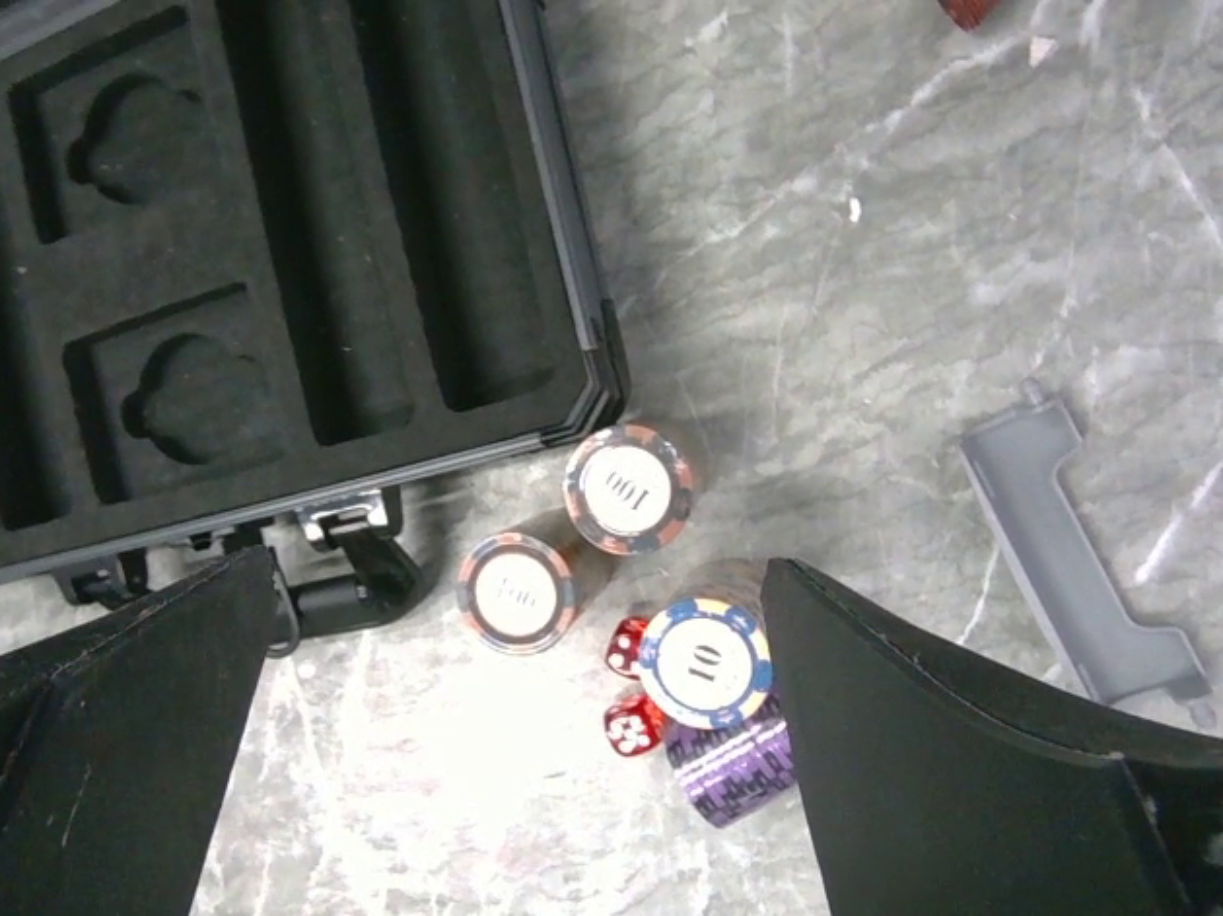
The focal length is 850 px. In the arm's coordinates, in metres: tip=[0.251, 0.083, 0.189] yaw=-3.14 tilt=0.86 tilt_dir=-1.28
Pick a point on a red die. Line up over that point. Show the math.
Red die: pixel (630, 730)
Going straight down, the gripper lands at: (647, 505)
Offset right in the image ≈ -0.017 m
Offset up in the image ≈ -0.090 m
Image right, in the arm's axes = (cos(yaw), sin(yaw)) = (cos(-3.14), sin(-3.14)) = (-1.000, -0.002)
Image up, in the arm's axes = (-sin(yaw), cos(yaw)) = (0.002, -1.000)
Move = offset right * image right + offset up * image up = -0.017 * (-1.000, -0.002) + (-0.090) * (0.002, -1.000) = (0.017, 0.090) m
Target = tip + move = (0.251, 0.083) + (0.017, 0.090) = (0.268, 0.173) m
Distance to move = sqrt(0.017^2 + 0.090^2) = 0.092 m
Lined up before the move (within 0.02 m)? 0.092 >= 0.02, so no
